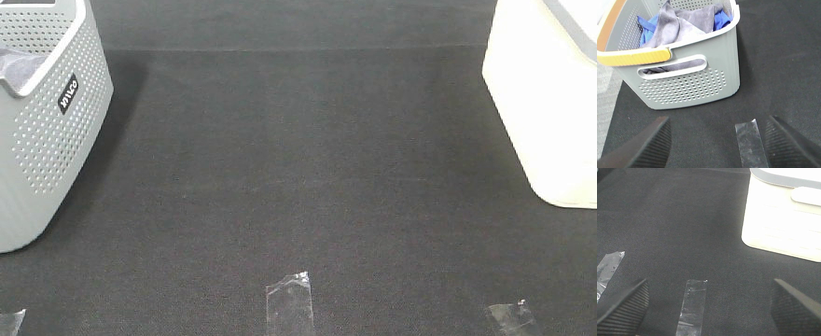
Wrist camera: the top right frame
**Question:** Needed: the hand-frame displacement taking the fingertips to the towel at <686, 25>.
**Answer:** left: 0.077 m, up: 0.030 m, forward: 0.411 m

